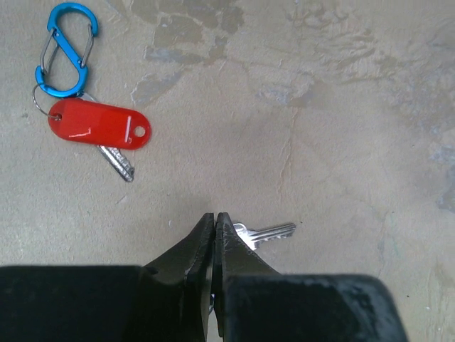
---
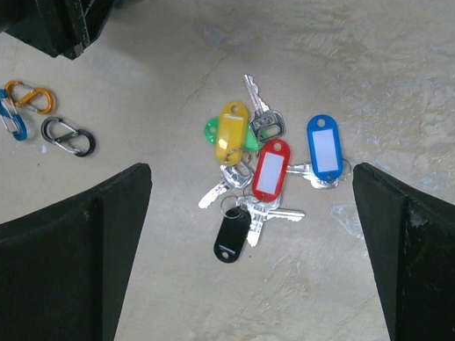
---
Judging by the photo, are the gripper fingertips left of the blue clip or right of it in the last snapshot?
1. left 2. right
2
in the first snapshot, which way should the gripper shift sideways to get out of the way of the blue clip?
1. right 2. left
1
